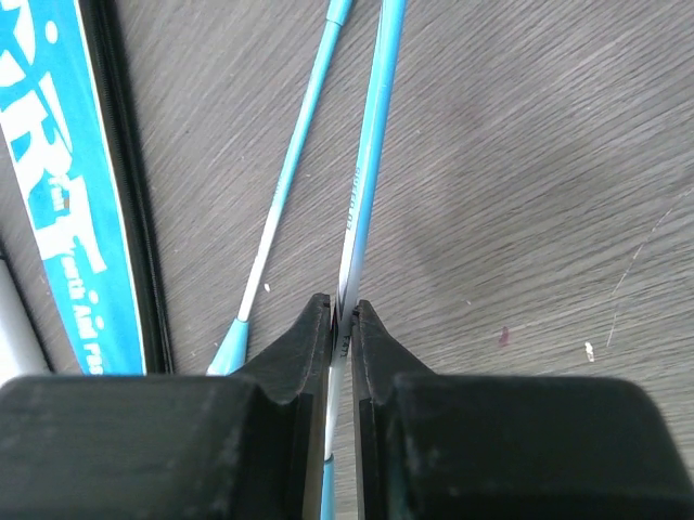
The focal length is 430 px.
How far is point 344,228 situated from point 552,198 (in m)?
0.105

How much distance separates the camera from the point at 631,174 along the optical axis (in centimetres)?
15.6

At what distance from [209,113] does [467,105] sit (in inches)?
6.68

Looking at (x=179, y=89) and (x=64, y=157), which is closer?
(x=179, y=89)

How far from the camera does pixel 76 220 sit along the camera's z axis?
368 mm

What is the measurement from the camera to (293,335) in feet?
0.354

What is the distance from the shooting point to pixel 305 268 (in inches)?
10.05

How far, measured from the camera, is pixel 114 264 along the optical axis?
13.70 inches

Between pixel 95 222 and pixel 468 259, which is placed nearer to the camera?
pixel 468 259

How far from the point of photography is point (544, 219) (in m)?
0.176

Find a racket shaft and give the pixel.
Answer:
(363, 163)

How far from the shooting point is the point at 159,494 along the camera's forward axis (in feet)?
0.094

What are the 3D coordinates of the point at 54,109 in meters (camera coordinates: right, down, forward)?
(-0.249, -0.127, 0.356)

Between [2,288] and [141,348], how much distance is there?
11.60 inches

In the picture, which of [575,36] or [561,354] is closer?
[575,36]

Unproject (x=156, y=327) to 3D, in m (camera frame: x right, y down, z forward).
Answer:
(-0.157, 0.056, 0.345)

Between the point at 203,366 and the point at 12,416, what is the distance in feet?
1.079

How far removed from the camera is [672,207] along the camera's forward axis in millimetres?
151
